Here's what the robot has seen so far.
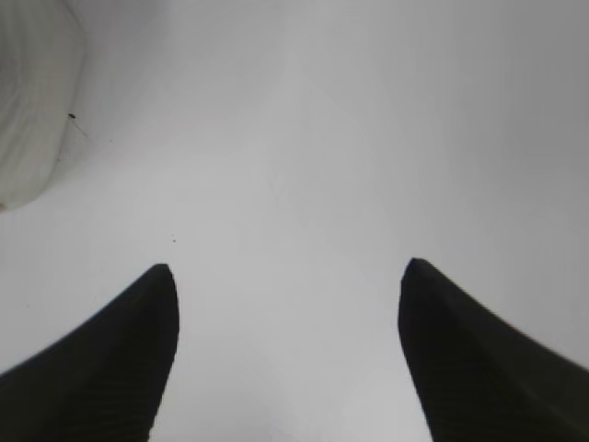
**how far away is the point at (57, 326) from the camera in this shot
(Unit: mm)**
281

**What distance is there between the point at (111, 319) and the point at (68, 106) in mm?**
215

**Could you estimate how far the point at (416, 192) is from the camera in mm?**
294

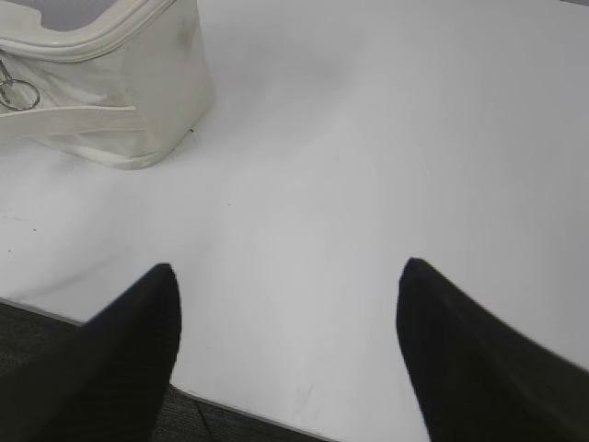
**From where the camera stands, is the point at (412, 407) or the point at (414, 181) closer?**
point at (412, 407)

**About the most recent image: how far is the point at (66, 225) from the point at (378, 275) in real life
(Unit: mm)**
230

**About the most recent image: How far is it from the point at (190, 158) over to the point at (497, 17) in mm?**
387

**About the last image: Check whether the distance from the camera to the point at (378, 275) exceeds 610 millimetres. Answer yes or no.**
no

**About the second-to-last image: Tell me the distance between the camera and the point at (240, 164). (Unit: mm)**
282

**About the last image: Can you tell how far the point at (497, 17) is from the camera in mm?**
516

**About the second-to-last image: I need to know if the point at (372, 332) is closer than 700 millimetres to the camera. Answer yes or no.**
yes

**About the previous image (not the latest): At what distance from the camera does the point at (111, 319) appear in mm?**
90

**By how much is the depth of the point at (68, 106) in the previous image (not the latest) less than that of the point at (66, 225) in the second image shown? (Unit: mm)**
66

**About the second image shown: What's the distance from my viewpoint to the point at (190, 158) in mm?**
374

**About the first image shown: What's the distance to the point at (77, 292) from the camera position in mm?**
280

